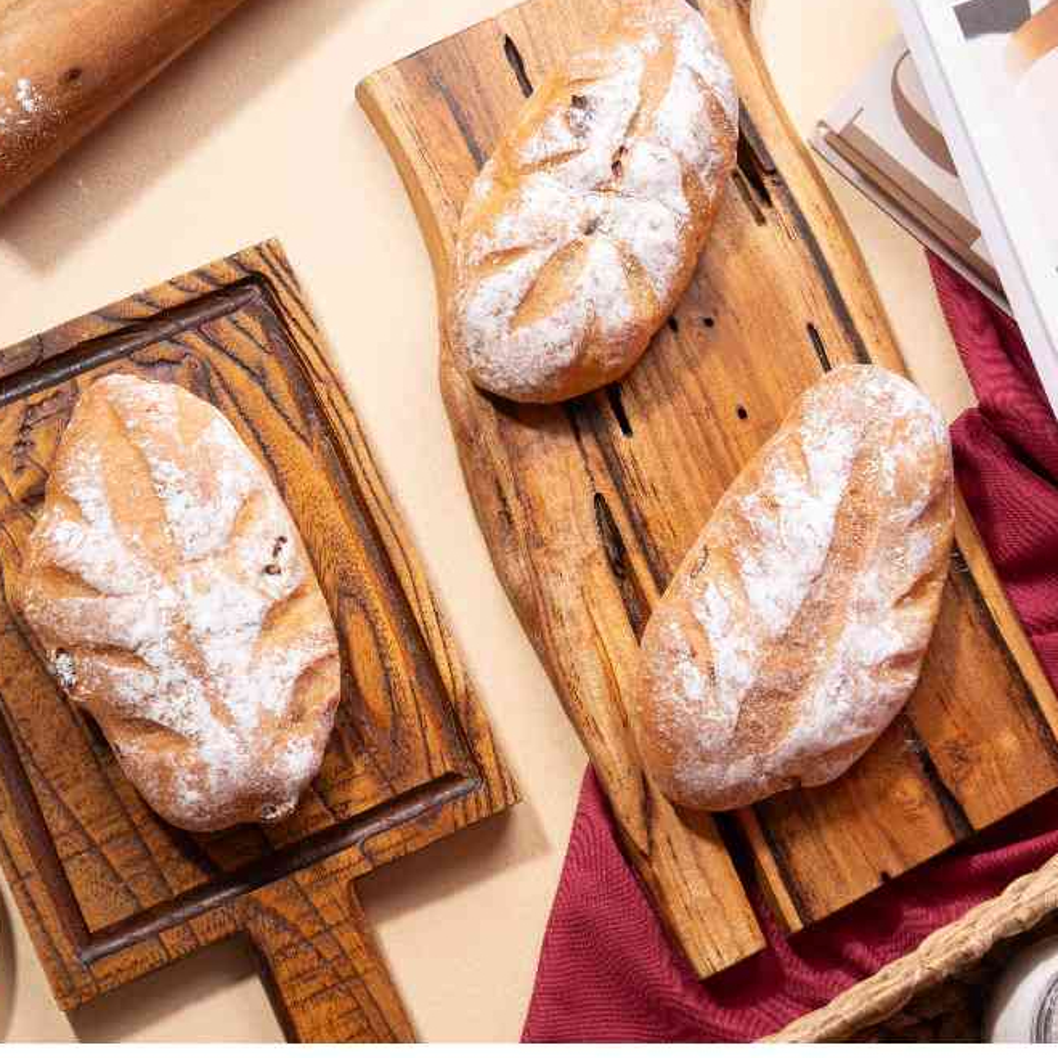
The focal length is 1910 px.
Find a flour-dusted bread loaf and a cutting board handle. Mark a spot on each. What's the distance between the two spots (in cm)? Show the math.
Flour-dusted bread loaf: pixel (180, 606), depth ~ 74.1 cm
Cutting board handle: pixel (323, 959), depth ~ 78.8 cm
Difference across the image ~ 15.6 cm
Depth difference = 78.8 - 74.1 = 4.7 cm
Distance = sqrt(difference across the image**2 + depth difference**2) = sqrt(15.6**2 + 4.7**2) = 16.3 cm
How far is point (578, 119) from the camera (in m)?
0.773
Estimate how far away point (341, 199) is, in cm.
83.9
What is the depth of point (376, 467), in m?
0.805
